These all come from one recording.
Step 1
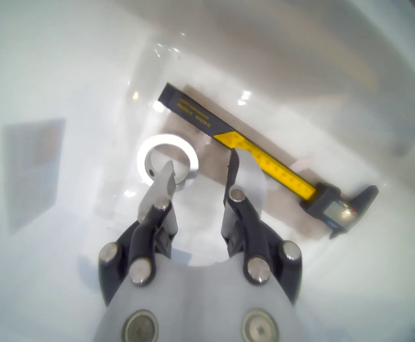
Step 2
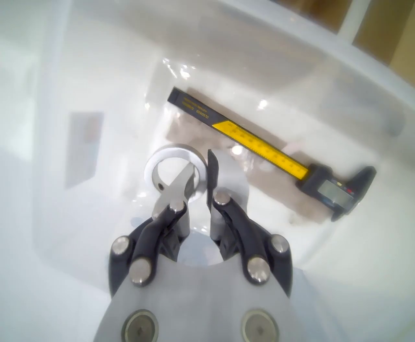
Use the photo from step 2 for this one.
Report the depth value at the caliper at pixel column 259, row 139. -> The camera is 16 centimeters from the caliper at pixel column 259, row 139.
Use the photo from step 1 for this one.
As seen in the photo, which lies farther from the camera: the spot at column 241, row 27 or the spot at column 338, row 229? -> I'd go with the spot at column 338, row 229.
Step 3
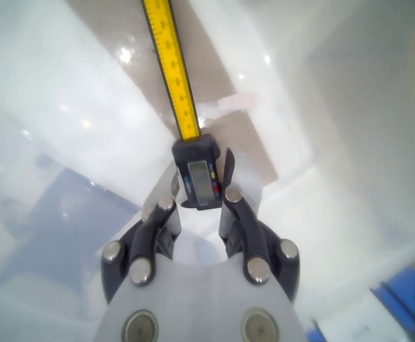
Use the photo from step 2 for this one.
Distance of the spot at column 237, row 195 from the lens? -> Looks like 10 centimeters.
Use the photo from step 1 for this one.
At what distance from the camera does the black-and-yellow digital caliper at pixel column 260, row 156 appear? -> 13 centimeters.
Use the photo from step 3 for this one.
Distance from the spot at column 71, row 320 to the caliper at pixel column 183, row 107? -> It comes to 44 centimeters.
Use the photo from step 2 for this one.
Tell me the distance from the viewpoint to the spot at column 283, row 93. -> About 15 centimeters from the camera.
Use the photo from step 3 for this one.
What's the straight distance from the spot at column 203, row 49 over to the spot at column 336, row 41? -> Approximately 10 centimeters.
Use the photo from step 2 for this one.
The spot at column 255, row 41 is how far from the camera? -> Looks like 14 centimeters.
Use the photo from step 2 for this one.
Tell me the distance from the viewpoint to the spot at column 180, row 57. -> Estimated at 15 centimeters.
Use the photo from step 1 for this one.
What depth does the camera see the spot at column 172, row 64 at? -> Approximately 12 centimeters.
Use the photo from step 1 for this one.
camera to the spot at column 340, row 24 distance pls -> About 11 centimeters.
